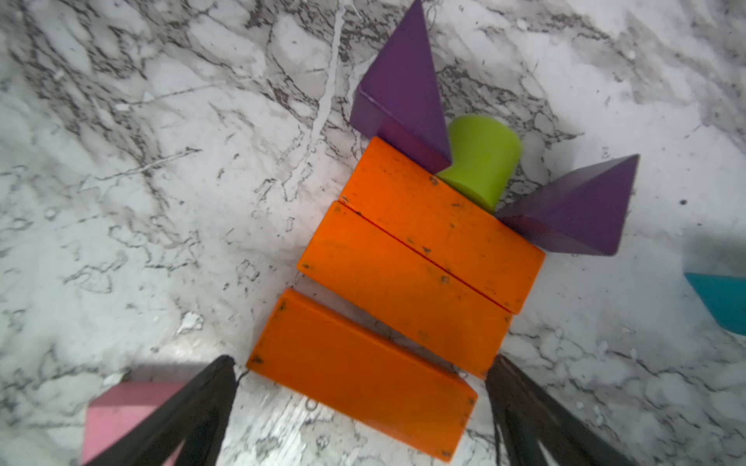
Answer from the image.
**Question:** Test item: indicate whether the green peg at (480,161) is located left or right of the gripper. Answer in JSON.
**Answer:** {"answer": "right"}

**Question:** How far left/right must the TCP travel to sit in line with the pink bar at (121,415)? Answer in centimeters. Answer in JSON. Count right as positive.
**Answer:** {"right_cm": -8.4}

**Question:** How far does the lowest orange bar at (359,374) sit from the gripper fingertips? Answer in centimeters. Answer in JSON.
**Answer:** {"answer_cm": 0.6}

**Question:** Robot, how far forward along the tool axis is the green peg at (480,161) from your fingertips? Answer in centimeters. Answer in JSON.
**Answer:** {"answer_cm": 4.7}

